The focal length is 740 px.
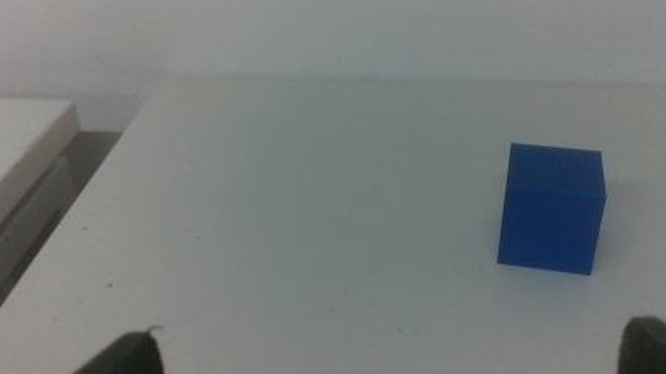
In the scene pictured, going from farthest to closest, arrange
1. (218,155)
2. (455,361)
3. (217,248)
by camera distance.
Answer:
1. (218,155)
2. (217,248)
3. (455,361)

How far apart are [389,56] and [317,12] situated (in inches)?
2.71

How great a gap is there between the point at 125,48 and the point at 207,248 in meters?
0.275

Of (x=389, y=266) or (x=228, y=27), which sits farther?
(x=228, y=27)

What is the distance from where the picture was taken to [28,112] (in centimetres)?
58.2

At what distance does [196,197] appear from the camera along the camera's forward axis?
1.563 ft

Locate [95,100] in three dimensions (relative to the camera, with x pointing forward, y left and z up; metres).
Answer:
(0.665, 0.208, 0.076)

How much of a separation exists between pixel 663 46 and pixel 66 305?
478mm

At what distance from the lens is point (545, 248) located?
39.3 centimetres

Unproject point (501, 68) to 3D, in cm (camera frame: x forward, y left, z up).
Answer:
(60.8, -13.9, 9.8)

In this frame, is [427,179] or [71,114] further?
[71,114]

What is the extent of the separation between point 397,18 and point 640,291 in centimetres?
30.4

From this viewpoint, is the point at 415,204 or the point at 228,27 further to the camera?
the point at 228,27

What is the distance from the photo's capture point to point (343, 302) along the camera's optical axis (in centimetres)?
38.5

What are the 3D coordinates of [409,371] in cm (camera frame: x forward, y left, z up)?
(34.2, -3.5, -8.5)

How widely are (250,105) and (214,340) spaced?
26.5cm

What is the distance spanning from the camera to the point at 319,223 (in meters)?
0.446

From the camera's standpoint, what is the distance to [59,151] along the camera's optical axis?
0.572m

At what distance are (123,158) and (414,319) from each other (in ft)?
0.841

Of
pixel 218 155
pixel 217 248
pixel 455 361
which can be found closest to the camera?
pixel 455 361

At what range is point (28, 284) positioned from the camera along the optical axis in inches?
16.12

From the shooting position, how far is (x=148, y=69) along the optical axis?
0.643 metres

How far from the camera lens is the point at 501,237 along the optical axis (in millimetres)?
396
